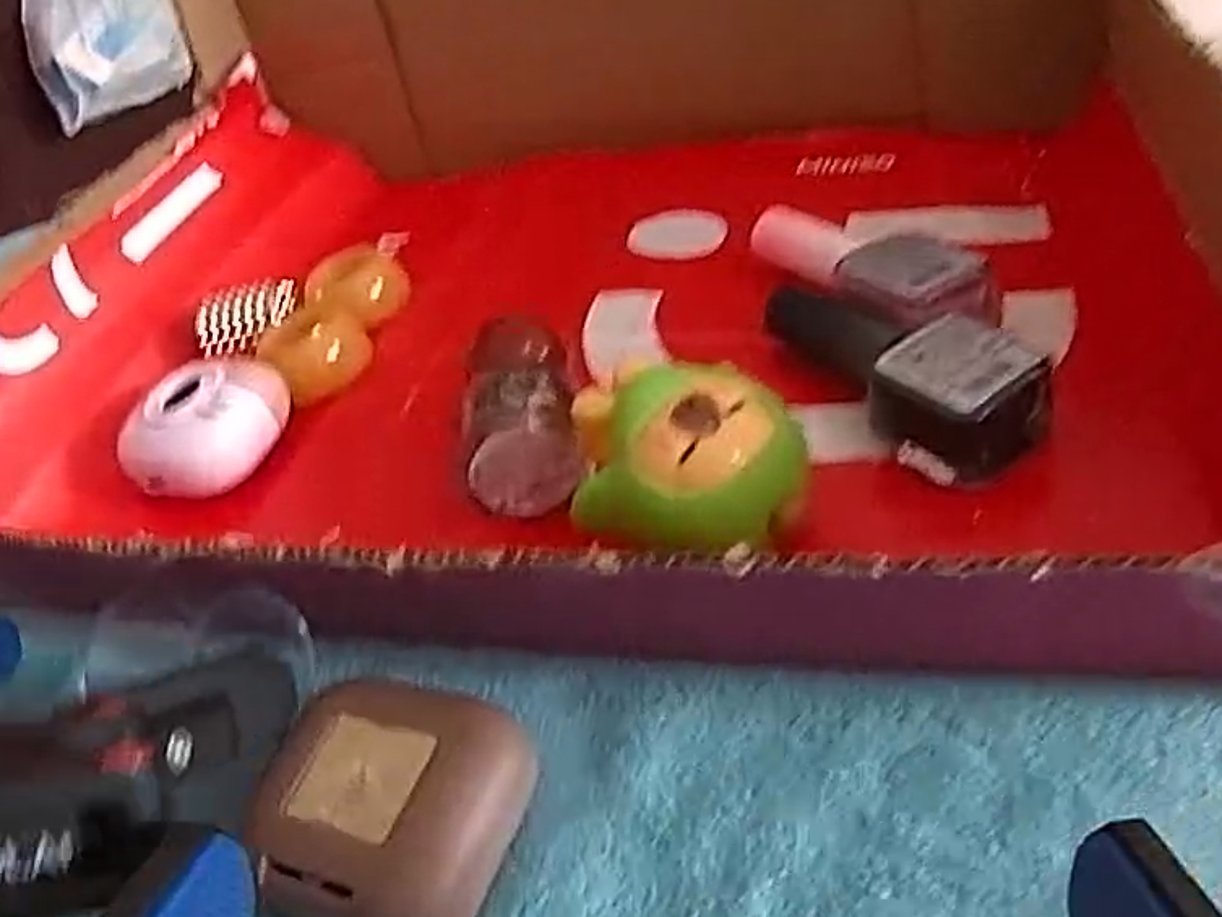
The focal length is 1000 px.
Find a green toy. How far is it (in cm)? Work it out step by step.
Pixel: (695, 448)
Opposite edges: (592, 456), (808, 460)
Size in pixels = √((808 − 592)² + (460 − 456)²) = 216 px
Real size ≈ 4.2 cm
Distance = focal length × real size ÷ size in pixels = 1000 × 4.2 ÷ 216 = 19.4 cm
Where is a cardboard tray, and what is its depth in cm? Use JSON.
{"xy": [838, 0], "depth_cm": 31.9}
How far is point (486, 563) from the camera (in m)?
0.16
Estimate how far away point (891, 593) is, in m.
0.15
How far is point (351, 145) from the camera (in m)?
0.40
